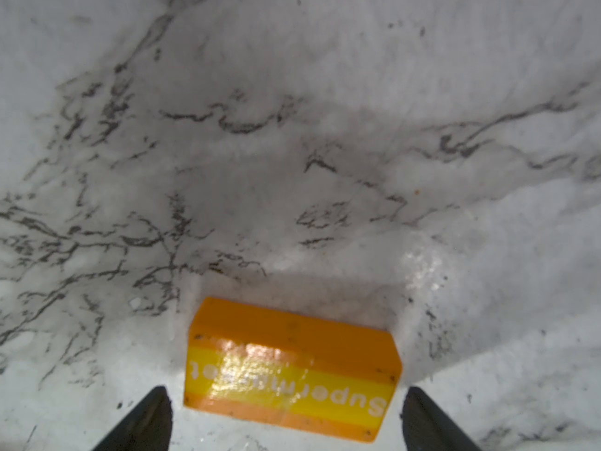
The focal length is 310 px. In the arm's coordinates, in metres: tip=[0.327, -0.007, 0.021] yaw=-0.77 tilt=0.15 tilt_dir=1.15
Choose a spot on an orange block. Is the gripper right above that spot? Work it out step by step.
Orange block: at (292, 371)
Spot straight below the gripper: (285, 406)
Gap right in the picture ≈ 0.002 m
Gap up in the picture ≈ 0.017 m
Picture right, in the arm's axes = (cos(yaw), sin(yaw)) = (cos(-0.77), sin(-0.77)) = (0.718, -0.696)
Picture up, in the arm's axes = (-sin(yaw), cos(yaw)) = (0.696, 0.718)
Move = gap right × picture right + gap up × picture up = 0.002 × (0.718, -0.696) + 0.017 × (0.696, 0.718) = (0.013, 0.011) m
Goal = tip + move = (0.327, -0.007) + (0.013, 0.011) = (0.340, 0.004) m
Distance to move = √(0.013² + 0.011²) = 0.017 m
Lined up (within 0.02 m)? 0.017 < 0.02, so yes
